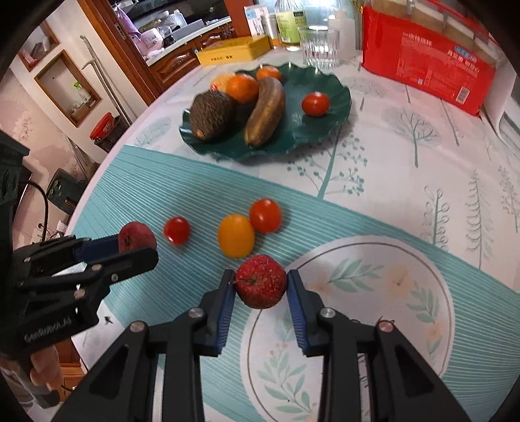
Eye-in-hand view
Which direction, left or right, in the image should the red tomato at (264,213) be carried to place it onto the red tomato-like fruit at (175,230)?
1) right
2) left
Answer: 2
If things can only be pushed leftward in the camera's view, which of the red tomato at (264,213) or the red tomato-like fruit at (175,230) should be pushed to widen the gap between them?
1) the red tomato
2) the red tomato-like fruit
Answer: 2
